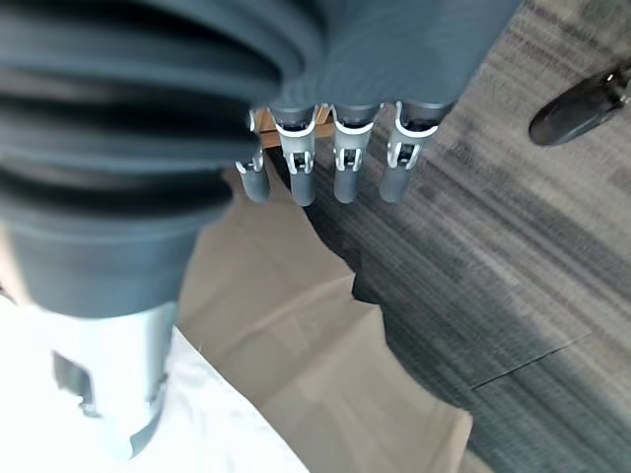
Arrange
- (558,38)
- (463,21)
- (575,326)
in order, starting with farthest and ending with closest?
1. (575,326)
2. (558,38)
3. (463,21)

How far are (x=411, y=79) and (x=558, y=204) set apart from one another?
2.023 feet

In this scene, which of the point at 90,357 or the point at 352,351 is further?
the point at 352,351

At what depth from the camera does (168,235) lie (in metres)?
0.06

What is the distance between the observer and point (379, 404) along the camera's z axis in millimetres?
490

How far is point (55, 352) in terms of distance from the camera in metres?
0.08

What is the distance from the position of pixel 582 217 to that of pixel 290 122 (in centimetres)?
61.3

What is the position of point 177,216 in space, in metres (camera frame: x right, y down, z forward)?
(-0.023, -0.007, 0.058)

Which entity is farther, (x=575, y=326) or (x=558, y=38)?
(x=575, y=326)

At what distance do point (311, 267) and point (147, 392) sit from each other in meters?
0.49

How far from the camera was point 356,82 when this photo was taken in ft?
0.24

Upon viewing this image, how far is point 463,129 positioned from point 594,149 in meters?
0.20

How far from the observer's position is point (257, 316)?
50.0 cm

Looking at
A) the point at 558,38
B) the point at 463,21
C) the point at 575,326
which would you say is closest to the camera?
the point at 463,21

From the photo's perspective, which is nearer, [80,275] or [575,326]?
[80,275]

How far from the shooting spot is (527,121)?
0.53m

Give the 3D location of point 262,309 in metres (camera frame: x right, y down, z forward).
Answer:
(-0.062, 0.095, 0.507)

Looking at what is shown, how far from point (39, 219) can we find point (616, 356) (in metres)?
0.79

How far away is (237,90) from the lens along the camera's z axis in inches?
2.16

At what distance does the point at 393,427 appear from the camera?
478 mm

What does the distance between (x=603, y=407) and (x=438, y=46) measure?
31.02 inches

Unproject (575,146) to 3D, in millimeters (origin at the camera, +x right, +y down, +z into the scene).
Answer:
(442, -170, 500)

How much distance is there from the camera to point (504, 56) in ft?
1.71
